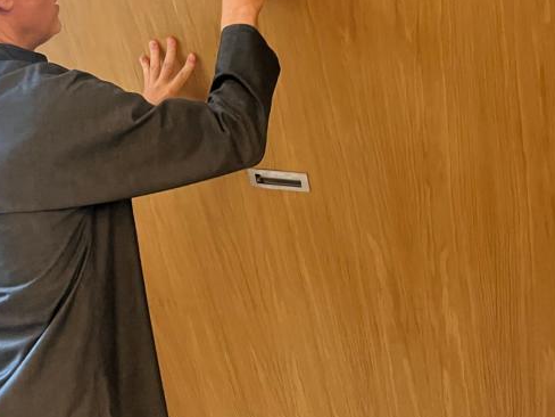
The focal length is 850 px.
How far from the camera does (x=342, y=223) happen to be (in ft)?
5.27

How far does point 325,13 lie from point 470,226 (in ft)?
1.52

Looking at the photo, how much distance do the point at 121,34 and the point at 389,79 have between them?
1.64ft

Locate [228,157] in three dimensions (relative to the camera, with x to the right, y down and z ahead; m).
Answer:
(-0.07, -0.07, 1.22)

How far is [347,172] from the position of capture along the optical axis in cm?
153

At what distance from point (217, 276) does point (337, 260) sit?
0.28 metres

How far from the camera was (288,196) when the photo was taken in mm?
1609

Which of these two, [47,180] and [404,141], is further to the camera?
[404,141]

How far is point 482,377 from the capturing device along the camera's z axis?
67.0 inches

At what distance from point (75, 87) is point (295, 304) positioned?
77 centimetres

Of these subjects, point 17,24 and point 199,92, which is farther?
point 199,92

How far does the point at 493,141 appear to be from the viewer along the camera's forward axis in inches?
55.0

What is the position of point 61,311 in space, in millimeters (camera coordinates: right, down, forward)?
(-321, 153, 1260)

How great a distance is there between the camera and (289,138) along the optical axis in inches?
59.8

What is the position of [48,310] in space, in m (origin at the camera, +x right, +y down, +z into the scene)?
(-0.34, 0.15, 1.26)

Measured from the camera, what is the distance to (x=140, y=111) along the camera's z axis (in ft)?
3.91

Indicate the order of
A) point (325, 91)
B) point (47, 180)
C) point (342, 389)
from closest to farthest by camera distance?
1. point (47, 180)
2. point (325, 91)
3. point (342, 389)

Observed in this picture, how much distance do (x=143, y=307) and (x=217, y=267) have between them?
1.40 ft

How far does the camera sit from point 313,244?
1663 millimetres

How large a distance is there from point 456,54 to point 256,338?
83 cm

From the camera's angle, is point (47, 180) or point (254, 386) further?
point (254, 386)

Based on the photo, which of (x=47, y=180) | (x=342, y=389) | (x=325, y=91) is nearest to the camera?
(x=47, y=180)

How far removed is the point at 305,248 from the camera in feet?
5.50
